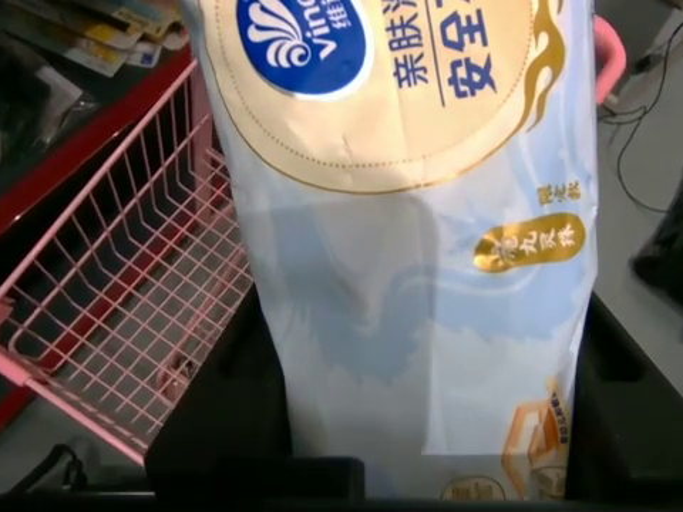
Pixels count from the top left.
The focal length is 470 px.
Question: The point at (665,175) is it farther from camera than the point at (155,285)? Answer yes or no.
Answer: yes

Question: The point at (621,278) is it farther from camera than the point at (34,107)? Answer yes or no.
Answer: yes

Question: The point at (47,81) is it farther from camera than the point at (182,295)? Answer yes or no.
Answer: no

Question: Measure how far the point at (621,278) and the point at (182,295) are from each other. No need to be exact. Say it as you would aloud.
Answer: one thousand two hundred ten millimetres

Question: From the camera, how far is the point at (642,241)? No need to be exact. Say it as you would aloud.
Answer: one thousand three hundred fifty millimetres

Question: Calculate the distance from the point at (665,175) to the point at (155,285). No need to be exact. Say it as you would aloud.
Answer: one thousand five hundred sixty-one millimetres

